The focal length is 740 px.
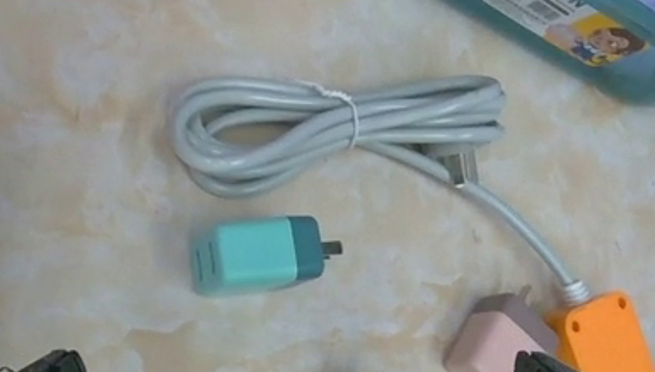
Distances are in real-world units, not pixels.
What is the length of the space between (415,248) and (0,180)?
0.20 metres

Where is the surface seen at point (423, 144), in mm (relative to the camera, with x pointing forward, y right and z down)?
(376, 48, -20)

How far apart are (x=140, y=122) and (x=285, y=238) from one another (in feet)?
0.28

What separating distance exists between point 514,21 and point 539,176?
87 millimetres

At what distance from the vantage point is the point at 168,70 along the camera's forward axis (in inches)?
13.35

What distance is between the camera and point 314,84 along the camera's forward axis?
0.35 meters

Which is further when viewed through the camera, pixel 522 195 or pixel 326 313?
pixel 522 195

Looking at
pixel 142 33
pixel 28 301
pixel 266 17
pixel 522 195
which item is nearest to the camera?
pixel 28 301

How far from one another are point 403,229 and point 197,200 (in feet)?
0.36

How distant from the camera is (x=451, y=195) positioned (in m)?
0.40

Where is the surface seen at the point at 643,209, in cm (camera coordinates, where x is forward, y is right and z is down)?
(46.3, 19.5, 1.5)

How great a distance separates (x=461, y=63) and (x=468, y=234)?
0.320 ft

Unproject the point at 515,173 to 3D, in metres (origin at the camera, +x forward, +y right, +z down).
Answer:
(0.421, 0.105, -0.006)

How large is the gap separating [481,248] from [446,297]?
0.122 ft

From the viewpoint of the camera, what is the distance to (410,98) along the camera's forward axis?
362 mm

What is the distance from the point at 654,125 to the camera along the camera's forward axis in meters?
0.49

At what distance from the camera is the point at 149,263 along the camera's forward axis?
31.0cm

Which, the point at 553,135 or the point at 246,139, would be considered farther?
the point at 553,135

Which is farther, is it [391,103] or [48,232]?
[391,103]

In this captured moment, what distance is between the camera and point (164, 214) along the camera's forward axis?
0.32 metres

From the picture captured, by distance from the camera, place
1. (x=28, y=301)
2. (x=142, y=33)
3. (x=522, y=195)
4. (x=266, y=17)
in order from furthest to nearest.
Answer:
(x=522, y=195), (x=266, y=17), (x=142, y=33), (x=28, y=301)

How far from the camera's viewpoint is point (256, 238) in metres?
0.29

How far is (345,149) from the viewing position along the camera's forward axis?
0.35 meters
